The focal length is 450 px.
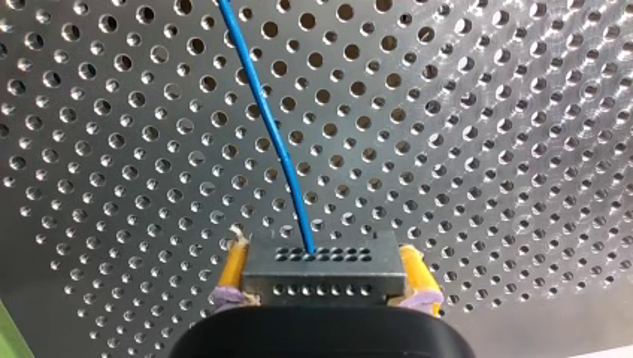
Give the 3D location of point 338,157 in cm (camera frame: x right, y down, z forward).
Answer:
(1.1, -2.0, 25.9)

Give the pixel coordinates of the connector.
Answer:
[324, 278]

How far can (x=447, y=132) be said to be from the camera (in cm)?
24.8

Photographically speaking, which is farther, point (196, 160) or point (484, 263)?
point (484, 263)

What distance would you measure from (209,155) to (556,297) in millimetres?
240

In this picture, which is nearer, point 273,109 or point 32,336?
point 273,109

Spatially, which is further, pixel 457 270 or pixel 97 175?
pixel 457 270

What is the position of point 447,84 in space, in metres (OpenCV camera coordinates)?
(0.069, -0.058, 0.243)

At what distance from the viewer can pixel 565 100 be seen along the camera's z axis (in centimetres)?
24.3

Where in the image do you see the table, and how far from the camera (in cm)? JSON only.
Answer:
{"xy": [484, 112], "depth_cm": 24.9}

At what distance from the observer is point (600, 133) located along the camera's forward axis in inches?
10.09

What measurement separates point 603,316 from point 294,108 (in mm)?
252

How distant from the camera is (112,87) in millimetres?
234

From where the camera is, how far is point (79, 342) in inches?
11.79

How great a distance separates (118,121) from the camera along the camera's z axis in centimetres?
23.9

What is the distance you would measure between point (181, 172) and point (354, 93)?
0.347 feet

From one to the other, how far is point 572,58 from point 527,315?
0.546ft

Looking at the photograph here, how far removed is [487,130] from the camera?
24.8 centimetres

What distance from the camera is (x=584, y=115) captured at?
9.73 inches
